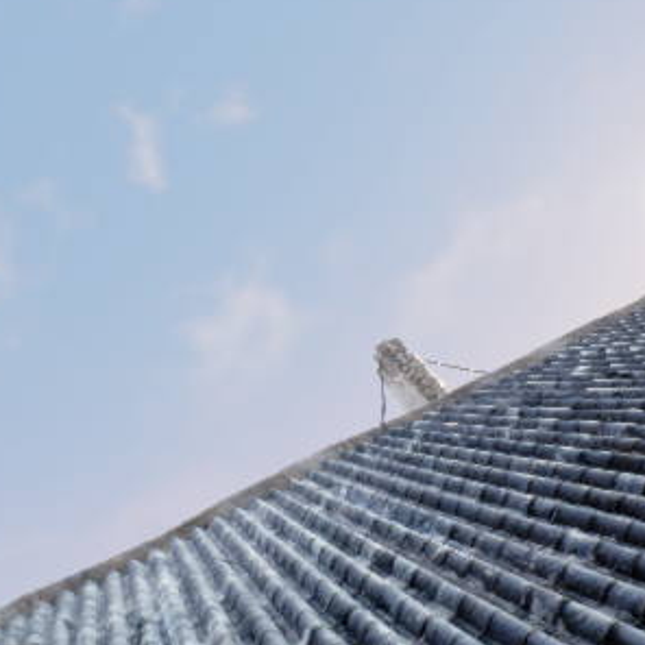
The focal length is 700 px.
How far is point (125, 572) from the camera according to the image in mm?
5877

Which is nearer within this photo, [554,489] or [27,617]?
[554,489]

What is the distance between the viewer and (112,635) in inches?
170

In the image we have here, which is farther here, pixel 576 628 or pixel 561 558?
pixel 561 558

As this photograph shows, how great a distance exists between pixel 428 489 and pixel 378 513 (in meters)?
0.40

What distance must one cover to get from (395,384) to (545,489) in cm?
767

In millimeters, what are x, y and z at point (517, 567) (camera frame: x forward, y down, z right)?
(3124, 1116, 890)

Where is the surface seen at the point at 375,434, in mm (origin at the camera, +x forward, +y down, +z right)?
(6752, 1104, 535)

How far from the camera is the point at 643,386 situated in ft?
16.2

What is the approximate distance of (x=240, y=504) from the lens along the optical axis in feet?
20.6

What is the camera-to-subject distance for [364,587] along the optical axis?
3530 millimetres

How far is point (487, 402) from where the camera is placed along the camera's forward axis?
639 cm

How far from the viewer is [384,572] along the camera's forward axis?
3689mm

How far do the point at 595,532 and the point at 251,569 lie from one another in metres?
2.26

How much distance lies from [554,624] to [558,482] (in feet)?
4.06

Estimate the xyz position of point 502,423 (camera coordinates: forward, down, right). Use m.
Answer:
(5.48, 0.82, 1.44)

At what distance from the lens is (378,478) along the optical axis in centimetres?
524

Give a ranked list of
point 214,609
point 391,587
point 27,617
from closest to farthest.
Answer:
point 391,587 → point 214,609 → point 27,617

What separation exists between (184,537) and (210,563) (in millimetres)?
1161

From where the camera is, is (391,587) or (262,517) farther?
(262,517)

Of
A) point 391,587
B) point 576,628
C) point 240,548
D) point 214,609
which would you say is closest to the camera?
point 576,628

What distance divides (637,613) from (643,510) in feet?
2.52

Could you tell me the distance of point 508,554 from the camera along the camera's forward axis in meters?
3.21
